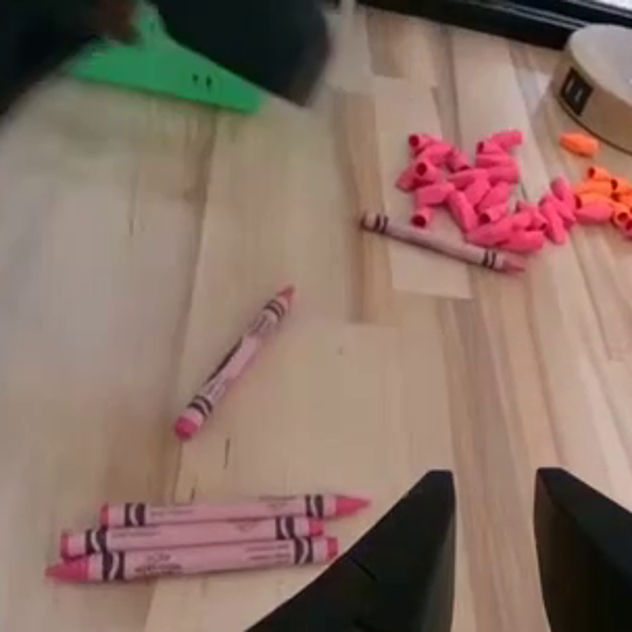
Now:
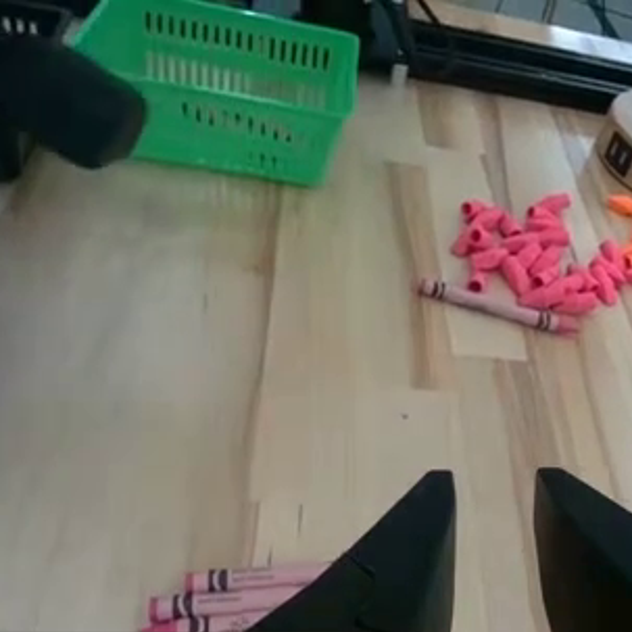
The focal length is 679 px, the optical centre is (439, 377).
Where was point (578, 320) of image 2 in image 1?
[525, 258]
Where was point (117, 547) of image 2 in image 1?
[27, 482]
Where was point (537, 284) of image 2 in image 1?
[484, 221]
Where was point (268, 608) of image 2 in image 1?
[188, 544]
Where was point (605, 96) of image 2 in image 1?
[563, 32]
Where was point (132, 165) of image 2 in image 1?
[49, 81]
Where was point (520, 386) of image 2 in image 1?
[462, 324]
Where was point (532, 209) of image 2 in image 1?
[482, 145]
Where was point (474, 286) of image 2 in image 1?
[418, 221]
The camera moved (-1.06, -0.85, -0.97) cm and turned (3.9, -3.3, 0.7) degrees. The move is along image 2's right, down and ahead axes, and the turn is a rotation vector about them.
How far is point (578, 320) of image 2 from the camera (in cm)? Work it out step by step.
In image 1: (525, 258)
Lens distortion: small
With the camera's turn undone = (525, 258) rotated by (-3.9, 3.3, -0.7) degrees = (563, 303)
Shift in y = 303 - 320 = -17 px
Pixels from centre = 303 - 377 = -74 px
Depth = (focal length * move down - pixels from centre * move ahead) / shift = (679 * (-0.85) - (-74) * (-0.97)) / (-17) = (-577.15 - 71.78) / (-17) = -648.93 / (-17) = 38.2 cm
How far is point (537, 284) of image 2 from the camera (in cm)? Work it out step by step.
In image 1: (484, 221)
Lens distortion: small
With the camera's turn undone = (484, 221) rotated by (-3.9, 3.3, -0.7) degrees = (521, 268)
Shift in x = 521 - 537 = -16 px
Pixels from centre = 521 - 439 = 82 px
Depth = (focal length * move right - pixels from centre * move ahead) / shift = (679 * (-1.06) - 82 * (-0.97)) / (-16) = (-719.74 - (-79.54)) / (-16) = -640.2 / (-16) = 40.0 cm
